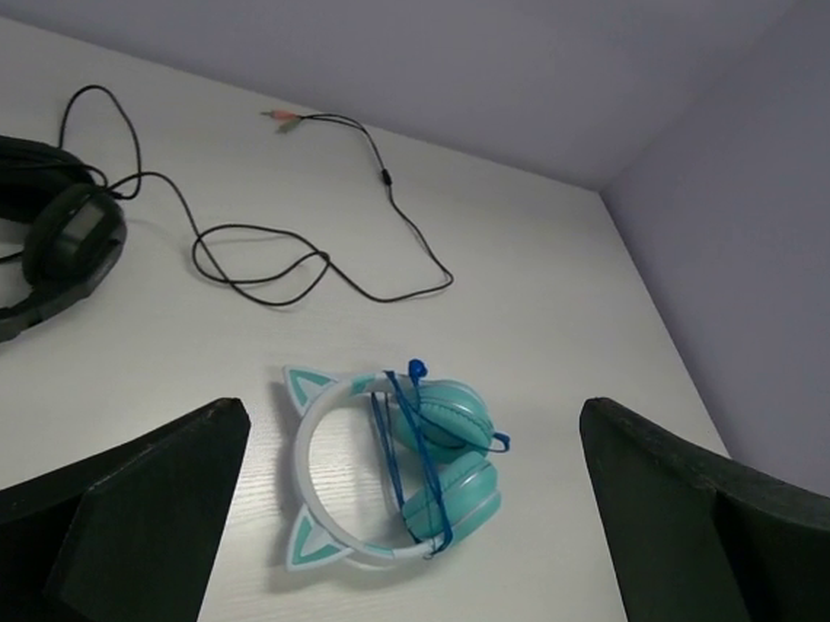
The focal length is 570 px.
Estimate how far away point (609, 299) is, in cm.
86.2
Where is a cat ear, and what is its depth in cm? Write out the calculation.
Location: (310, 549)
Opposite edges: (287, 570), (326, 530)
Size in the image = sqrt((326 - 287)^2 + (570 - 530)^2) = 56 px
True size: about 3.9 cm
Distance = focal length * true size / size in the image = 570 * 3.9 / 56 = 39.7 cm
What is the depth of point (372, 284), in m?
0.620
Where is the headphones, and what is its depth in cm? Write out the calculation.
Location: (440, 418)
Opposite edges: (292, 467), (489, 460)
Size in the image = sqrt((489 - 292)^2 + (467 - 460)^2) = 197 px
True size: about 16.2 cm
Distance = focal length * true size / size in the image = 570 * 16.2 / 197 = 46.9 cm
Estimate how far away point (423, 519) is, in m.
0.457
